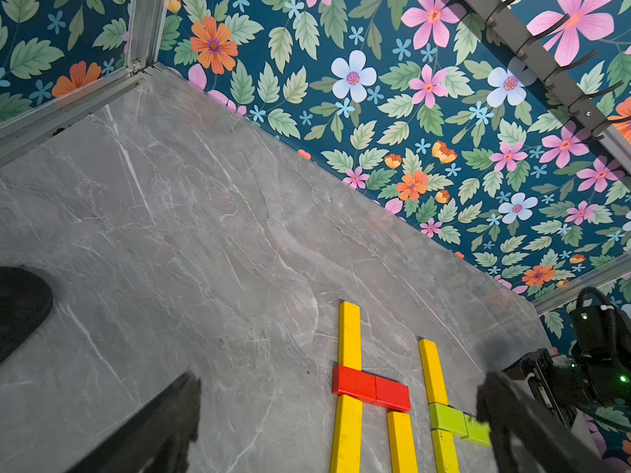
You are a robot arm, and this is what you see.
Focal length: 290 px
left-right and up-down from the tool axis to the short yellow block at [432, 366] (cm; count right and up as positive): 13.4, -31.6
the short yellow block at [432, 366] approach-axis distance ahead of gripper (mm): 255
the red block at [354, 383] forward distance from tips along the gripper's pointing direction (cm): 18.1
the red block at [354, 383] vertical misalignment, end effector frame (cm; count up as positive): -25.0
